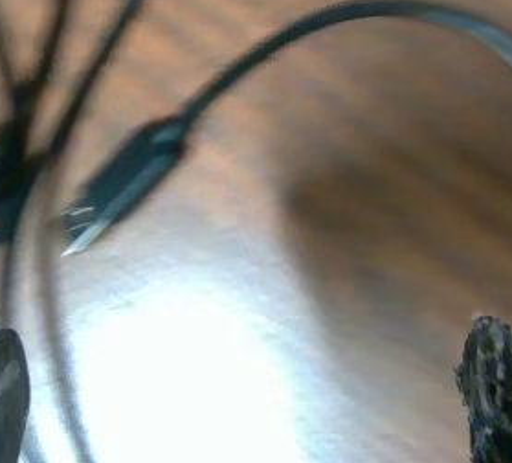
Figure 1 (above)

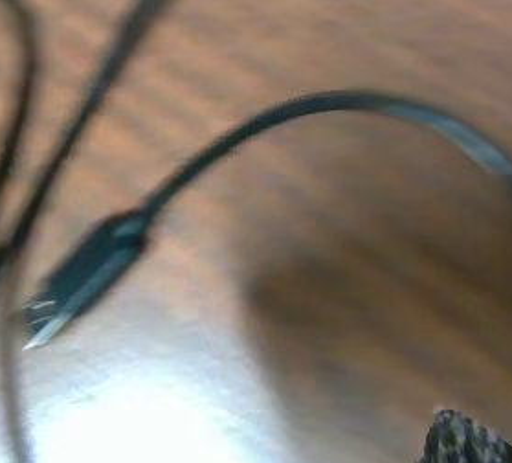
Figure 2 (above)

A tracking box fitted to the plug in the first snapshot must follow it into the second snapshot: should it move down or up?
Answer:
Down.
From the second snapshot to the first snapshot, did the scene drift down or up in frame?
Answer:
Up.
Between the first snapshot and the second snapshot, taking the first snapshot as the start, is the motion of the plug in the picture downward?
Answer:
Yes.
